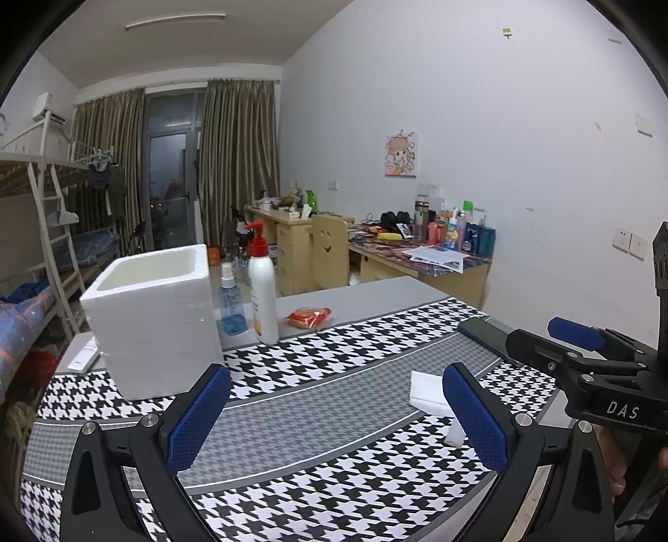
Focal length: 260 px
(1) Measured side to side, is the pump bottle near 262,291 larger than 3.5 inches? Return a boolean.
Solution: false
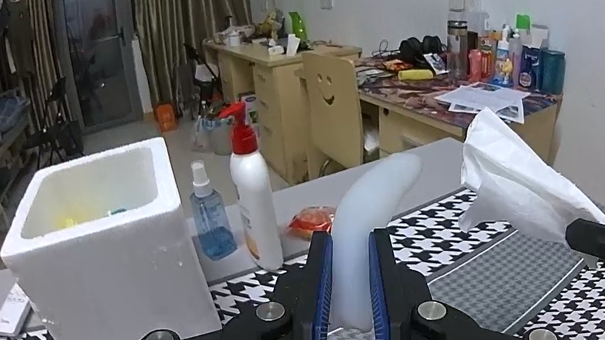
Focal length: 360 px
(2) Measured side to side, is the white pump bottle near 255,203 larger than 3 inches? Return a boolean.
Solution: false
